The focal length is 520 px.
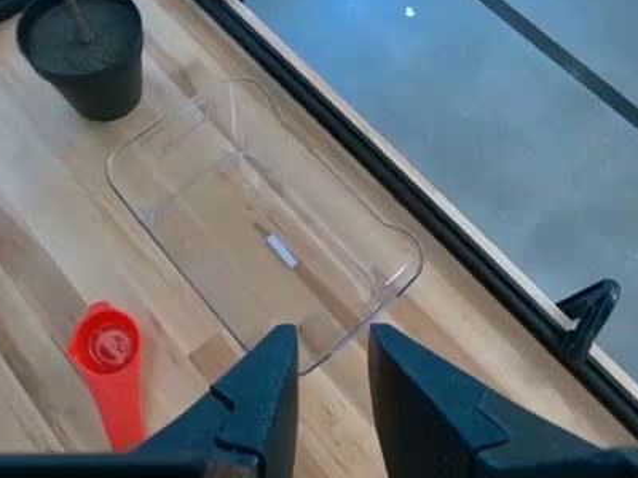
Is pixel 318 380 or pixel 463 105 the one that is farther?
pixel 463 105

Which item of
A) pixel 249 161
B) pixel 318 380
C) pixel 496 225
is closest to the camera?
pixel 318 380

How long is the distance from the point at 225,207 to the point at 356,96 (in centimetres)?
126.9

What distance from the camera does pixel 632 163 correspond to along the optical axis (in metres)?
1.72

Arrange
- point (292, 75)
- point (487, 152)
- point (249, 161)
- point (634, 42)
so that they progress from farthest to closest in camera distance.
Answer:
point (634, 42), point (487, 152), point (292, 75), point (249, 161)

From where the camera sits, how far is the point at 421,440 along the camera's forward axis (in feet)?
0.25

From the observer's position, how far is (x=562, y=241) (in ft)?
5.17

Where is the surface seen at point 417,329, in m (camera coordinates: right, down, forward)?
(0.097, 0.090, 0.518)

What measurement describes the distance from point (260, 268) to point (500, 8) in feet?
5.95

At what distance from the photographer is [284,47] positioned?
2.072 feet

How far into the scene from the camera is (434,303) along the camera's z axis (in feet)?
1.74

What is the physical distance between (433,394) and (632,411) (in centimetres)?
52.6

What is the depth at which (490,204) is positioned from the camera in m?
1.60

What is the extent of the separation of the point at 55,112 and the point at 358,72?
1.33 metres

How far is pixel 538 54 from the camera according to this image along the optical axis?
1.87 metres

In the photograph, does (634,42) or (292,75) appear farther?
(634,42)

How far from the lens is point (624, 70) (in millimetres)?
1882

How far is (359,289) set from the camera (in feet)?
1.73

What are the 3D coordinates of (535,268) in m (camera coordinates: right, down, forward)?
(0.623, 0.087, 1.529)

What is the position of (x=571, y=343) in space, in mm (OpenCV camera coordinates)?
(240, 100, 502)

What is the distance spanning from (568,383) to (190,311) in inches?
14.84

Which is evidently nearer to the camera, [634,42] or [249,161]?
[249,161]

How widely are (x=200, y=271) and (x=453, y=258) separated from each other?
0.867ft
